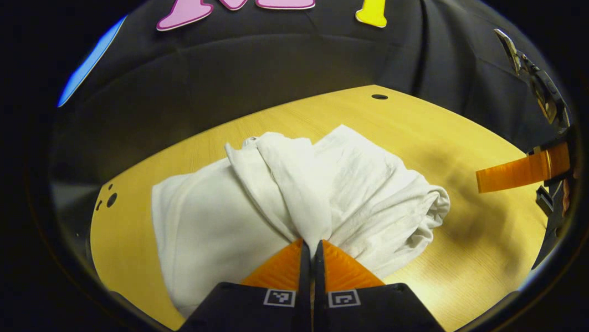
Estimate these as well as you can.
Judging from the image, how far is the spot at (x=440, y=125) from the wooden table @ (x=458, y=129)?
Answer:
Roughly 0.061 meters
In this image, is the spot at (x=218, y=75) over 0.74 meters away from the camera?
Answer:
No
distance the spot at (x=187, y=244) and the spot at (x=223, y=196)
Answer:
Roughly 0.069 meters
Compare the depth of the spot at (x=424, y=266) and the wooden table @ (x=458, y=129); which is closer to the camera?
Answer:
The spot at (x=424, y=266)
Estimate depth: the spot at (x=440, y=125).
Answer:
Roughly 0.331 meters
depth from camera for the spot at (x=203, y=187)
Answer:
Roughly 0.159 meters
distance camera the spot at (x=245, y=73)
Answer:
Roughly 0.354 meters
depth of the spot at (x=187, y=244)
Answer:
Roughly 0.134 meters
